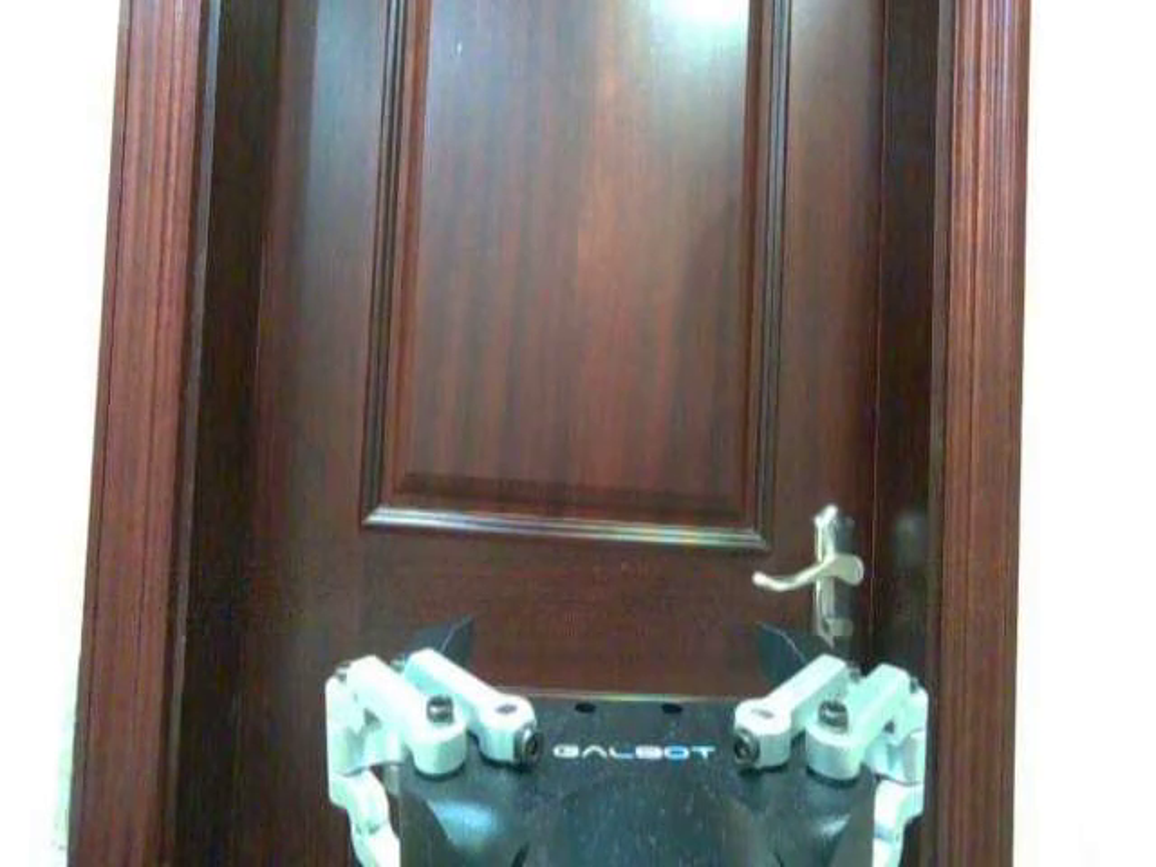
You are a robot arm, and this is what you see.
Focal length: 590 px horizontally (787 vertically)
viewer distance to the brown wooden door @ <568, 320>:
63.7 cm
